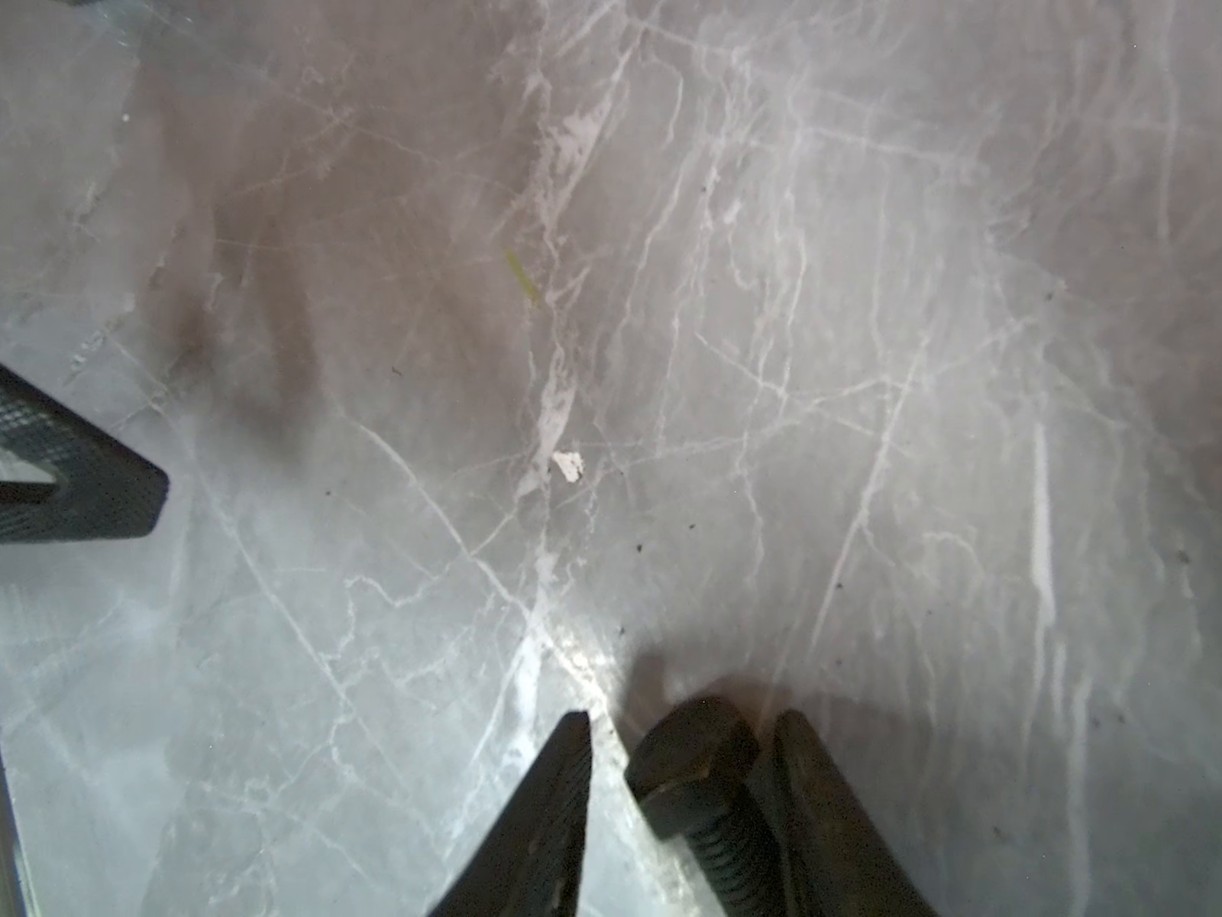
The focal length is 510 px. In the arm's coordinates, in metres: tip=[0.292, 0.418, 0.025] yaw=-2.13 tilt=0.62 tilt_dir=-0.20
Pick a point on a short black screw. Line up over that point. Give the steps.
Short black screw: at (694, 763)
Where the gripper would land: (674, 738)
Error right in the image ≈ 0.007 m
Error up in the image ≈ 0.001 m
Image right, in the arm's axes = (cos(yaw), sin(yaw)) = (cos(-2.13), sin(-2.13)) = (-0.531, -0.848)
Image up, in the arm's axes = (-sin(yaw), cos(yaw)) = (0.848, -0.531)
Move = error right × image right + error up × image up = 0.007 × (-0.531, -0.848) + 0.001 × (0.848, -0.531) = (-0.003, -0.006) m
Goal = tip + move = (0.292, 0.418) + (-0.003, -0.006) = (0.289, 0.412) m
Distance to move = √((-0.003)² + (-0.006)²) = 0.007 m
Lined up already (within 0.02 m)? 0.007 < 0.02, so yes
